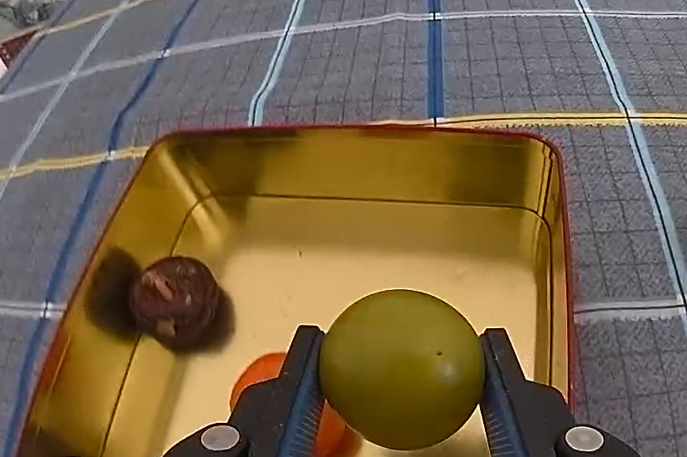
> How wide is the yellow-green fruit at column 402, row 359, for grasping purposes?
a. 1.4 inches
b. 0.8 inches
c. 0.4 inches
a.
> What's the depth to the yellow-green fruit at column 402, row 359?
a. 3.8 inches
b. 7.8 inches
a.
